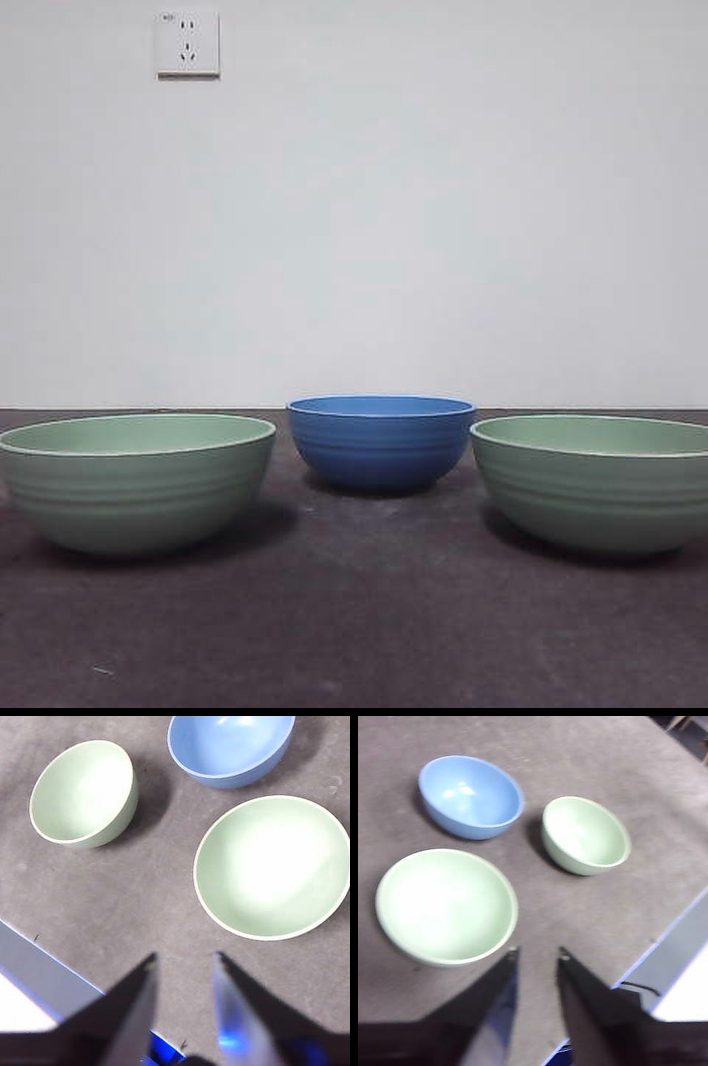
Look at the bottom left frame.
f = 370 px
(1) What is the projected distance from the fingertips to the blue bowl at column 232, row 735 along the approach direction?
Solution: 364 millimetres
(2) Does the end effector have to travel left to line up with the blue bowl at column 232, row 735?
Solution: No
